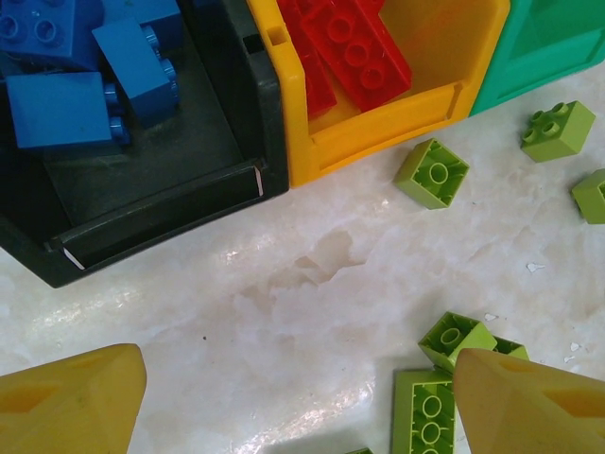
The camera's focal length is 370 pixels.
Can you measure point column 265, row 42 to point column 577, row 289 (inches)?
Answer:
11.5 inches.
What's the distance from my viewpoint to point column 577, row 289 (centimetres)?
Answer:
28.3 centimetres.
